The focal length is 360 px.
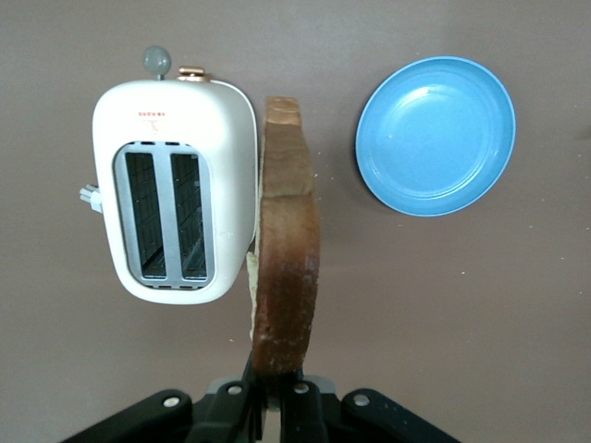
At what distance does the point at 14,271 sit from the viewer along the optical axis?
54.8 cm

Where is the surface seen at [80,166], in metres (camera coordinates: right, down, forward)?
(-0.295, -0.075, 0.491)

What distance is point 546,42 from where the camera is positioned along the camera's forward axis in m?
0.43

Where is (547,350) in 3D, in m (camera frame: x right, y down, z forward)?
(0.420, 0.214, 0.584)

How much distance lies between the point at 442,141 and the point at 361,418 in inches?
17.10

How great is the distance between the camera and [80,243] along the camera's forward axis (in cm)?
53.0

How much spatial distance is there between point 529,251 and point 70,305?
712mm

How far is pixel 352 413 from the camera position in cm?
10.3

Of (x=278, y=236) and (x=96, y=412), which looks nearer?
(x=278, y=236)

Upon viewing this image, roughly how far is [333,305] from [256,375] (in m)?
0.45

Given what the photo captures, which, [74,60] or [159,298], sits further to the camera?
[74,60]

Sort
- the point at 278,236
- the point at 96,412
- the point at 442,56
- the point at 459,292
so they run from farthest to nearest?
the point at 96,412 > the point at 459,292 > the point at 442,56 > the point at 278,236

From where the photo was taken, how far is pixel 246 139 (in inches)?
14.98

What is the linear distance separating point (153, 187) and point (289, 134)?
262 mm

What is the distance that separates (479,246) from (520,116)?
18.5 centimetres

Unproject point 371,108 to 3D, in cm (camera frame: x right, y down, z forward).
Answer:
(9.4, -14.0, 44.4)

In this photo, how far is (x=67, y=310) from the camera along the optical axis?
0.57 metres

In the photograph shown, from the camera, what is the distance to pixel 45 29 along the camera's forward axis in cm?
43.5

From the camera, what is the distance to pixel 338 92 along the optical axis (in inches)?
17.89

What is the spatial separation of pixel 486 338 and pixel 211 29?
611 millimetres

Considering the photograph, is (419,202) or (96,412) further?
(96,412)

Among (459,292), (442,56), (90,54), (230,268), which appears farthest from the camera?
(459,292)

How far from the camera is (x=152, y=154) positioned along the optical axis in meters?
0.36
